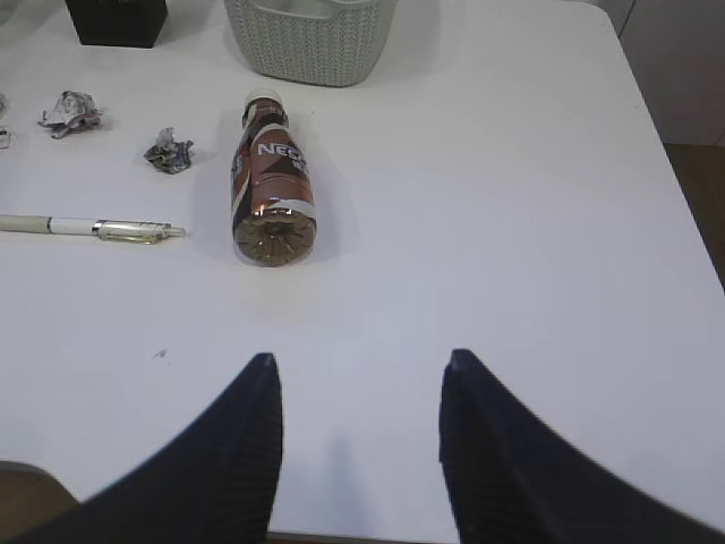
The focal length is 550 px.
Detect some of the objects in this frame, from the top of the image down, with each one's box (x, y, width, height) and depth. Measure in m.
- gray plastic basket: [225, 0, 173, 87]; 0.492 m
- brown plastic bottle: [232, 90, 84, 176]; 0.373 m
- crumpled foil ball: [39, 91, 62, 48]; 0.467 m
- crumpled foil ball: [144, 128, 50, 47]; 0.454 m
- white pen: [0, 214, 186, 30]; 0.408 m

